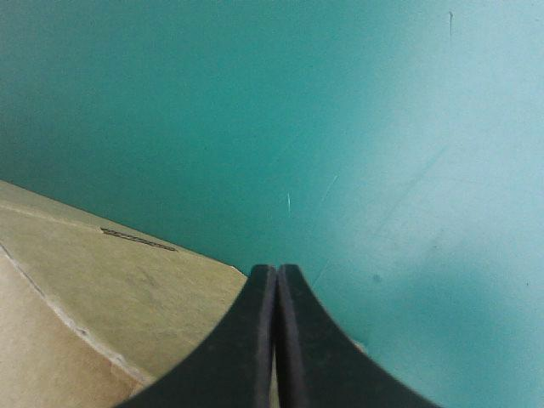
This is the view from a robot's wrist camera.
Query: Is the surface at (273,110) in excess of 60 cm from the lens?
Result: no
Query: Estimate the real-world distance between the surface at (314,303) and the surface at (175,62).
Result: 29.6 cm
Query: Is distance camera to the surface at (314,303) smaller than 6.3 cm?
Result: no
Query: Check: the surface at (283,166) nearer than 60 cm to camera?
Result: yes
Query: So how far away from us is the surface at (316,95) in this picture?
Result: 29.2 cm
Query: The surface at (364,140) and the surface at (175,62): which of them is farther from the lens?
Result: the surface at (175,62)
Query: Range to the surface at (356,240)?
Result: 26.4 cm
